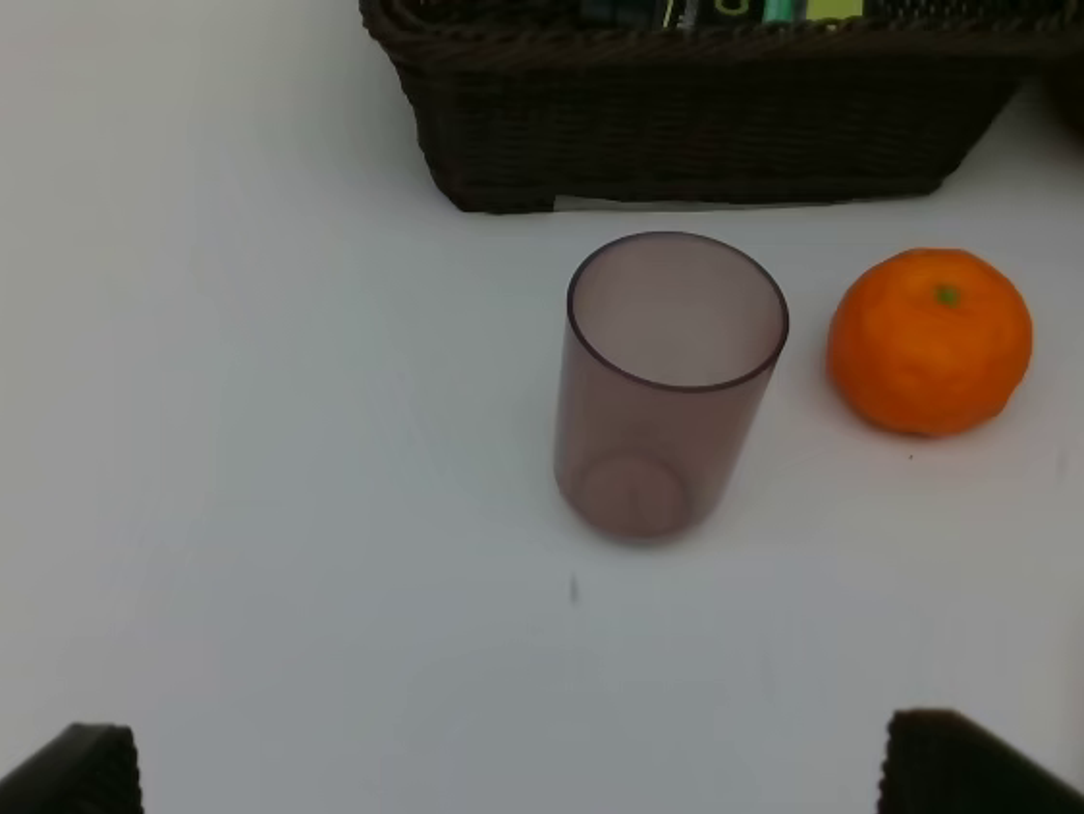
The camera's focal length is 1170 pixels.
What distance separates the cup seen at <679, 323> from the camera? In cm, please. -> Around 39.4cm.
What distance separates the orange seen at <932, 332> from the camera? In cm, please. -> Around 43.2cm.
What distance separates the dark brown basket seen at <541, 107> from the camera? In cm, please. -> Around 47.3cm.
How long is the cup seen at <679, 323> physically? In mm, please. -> I make the cup seen at <679, 323> about 109mm.
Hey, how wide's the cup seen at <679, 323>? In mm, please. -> Just about 64mm.
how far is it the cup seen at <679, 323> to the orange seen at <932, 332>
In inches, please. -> That's roughly 4.2in.
